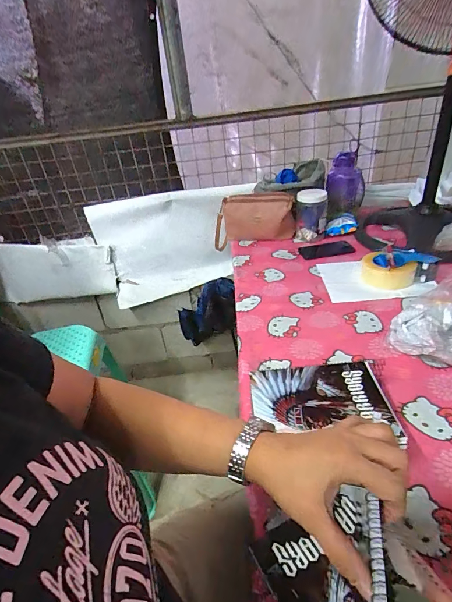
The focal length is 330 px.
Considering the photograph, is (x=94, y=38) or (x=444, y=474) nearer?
(x=444, y=474)

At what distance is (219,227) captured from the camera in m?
1.192

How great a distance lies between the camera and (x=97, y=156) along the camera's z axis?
45.36 inches

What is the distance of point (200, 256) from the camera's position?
4.398 feet

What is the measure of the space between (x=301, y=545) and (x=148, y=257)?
112.3 centimetres

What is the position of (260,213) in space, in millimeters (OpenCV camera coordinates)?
(116, -294, 1114)

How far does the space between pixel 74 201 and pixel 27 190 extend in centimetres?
16.2

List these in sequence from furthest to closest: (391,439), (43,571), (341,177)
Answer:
(341,177), (391,439), (43,571)

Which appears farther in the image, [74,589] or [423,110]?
[423,110]

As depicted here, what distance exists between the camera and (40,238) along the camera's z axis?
123.9 centimetres

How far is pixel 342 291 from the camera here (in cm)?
84.7

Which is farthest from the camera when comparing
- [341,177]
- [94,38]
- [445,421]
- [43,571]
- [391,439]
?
[94,38]

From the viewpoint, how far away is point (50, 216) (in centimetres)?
124.6

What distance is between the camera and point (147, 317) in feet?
4.749

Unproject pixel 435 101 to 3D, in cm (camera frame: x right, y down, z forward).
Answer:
(76.6, -73.2, 121.4)

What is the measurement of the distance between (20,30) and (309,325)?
1633mm

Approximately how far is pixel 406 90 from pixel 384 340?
1.033 m

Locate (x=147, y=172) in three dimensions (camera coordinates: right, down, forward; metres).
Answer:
(-0.286, -0.468, 1.210)

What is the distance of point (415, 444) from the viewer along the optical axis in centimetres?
49.6

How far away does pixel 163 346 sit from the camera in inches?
61.03

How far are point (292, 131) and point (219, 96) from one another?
2.340 ft

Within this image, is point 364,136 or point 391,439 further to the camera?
point 364,136

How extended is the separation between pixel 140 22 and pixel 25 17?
543 mm
